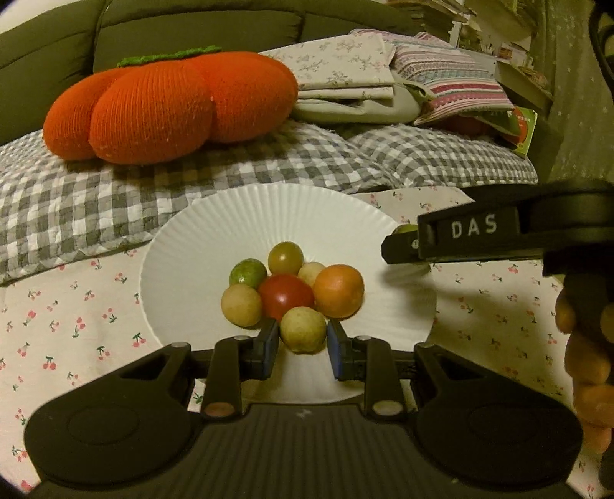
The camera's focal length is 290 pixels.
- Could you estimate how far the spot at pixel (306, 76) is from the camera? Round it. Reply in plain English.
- The spot at pixel (306, 76) sits about 45 centimetres away.
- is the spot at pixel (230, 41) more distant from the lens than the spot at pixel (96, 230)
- yes
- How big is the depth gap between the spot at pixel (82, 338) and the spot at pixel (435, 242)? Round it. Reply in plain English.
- The spot at pixel (82, 338) is farther by 5 centimetres.
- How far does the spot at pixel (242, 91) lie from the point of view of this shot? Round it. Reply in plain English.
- I'd estimate 25 centimetres.
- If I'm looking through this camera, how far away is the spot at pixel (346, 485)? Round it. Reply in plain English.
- Somewhere near 4 centimetres.
